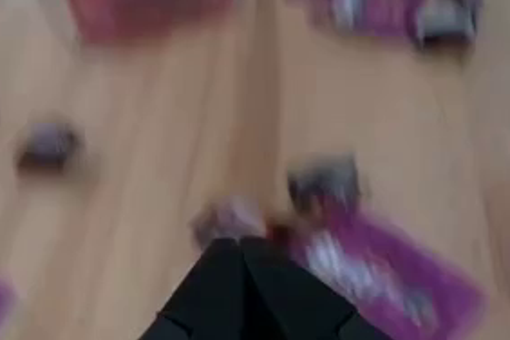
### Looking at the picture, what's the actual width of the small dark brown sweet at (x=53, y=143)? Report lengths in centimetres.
3.4

